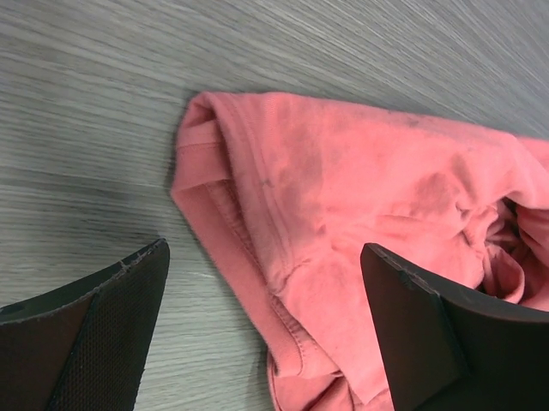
Need the left-right offset of the garment at (290, 180) wrt the fingertips.

The side-to-side move that centers the gripper on the garment at (290, 180) is 1.1 centimeters right.

After going 6.2 centimeters forward, am I still short of the garment at (290, 180)?

nope

